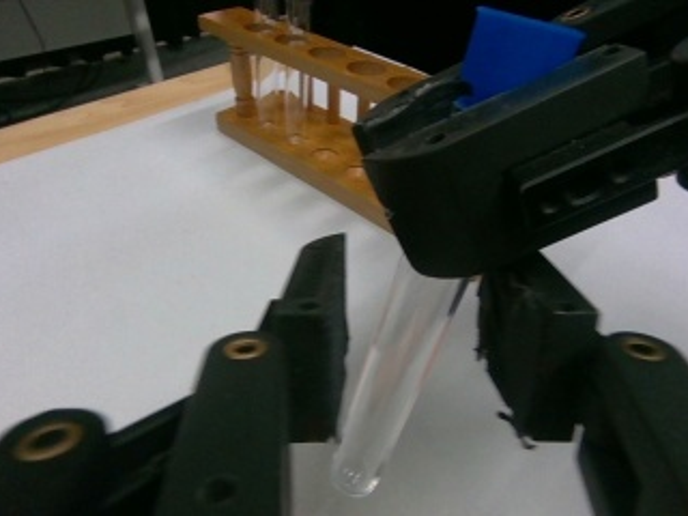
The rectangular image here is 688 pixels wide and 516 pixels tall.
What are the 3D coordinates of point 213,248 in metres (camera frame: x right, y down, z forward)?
(-0.075, -0.006, 0.277)

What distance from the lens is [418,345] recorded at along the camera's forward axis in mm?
87

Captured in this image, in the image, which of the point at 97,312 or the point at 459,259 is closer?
the point at 459,259

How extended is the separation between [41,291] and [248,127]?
17.5cm

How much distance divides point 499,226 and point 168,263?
0.232 metres

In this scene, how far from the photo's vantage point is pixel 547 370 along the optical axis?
0.071 m

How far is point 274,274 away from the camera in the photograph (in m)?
0.262

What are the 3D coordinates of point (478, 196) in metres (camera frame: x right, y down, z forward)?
(0.019, -0.009, 0.065)

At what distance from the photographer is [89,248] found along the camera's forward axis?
0.275 m

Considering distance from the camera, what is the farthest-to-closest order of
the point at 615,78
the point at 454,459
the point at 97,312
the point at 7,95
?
the point at 7,95
the point at 97,312
the point at 454,459
the point at 615,78

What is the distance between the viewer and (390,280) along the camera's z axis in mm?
260

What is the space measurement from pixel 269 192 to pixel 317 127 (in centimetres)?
7.2

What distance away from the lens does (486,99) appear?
0.070m

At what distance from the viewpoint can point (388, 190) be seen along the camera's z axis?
0.070 meters

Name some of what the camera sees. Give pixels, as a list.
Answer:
- clear tube (400,377)

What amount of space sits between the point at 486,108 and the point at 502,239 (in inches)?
0.77

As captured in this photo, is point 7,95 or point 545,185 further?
point 7,95

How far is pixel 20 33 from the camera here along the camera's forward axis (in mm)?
1401
